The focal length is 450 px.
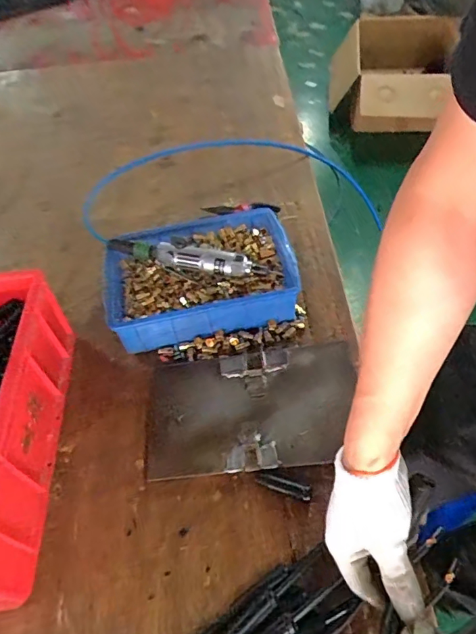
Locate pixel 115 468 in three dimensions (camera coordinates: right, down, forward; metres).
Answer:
(-0.163, 0.203, 0.602)

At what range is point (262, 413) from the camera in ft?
2.01

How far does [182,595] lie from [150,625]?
1.67 inches

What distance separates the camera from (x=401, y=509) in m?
0.40

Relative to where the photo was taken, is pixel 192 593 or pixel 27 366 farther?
pixel 27 366

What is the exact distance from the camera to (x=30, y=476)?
561 millimetres

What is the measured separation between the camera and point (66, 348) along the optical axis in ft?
2.31

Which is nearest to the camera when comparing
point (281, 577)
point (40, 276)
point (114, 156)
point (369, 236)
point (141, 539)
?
point (281, 577)

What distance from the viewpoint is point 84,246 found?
2.678ft

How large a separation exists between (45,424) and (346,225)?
159.0 centimetres

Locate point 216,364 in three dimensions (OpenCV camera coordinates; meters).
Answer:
(-0.032, 0.071, 0.673)

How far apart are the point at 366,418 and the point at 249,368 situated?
27.3cm

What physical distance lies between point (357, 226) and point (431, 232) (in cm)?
163.8

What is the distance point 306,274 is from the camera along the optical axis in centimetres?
79.5

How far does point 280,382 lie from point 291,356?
45mm

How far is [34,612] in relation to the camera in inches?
19.83

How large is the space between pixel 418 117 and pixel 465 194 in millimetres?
2230

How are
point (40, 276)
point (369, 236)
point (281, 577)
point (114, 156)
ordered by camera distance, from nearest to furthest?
point (281, 577) < point (40, 276) < point (114, 156) < point (369, 236)

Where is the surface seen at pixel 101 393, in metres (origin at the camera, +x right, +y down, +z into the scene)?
(-0.204, 0.115, 0.673)

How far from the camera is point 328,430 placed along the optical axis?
0.59 m

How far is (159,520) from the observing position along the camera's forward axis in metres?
0.56

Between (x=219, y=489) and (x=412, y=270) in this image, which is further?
(x=219, y=489)

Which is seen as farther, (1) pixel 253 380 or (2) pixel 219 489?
(1) pixel 253 380
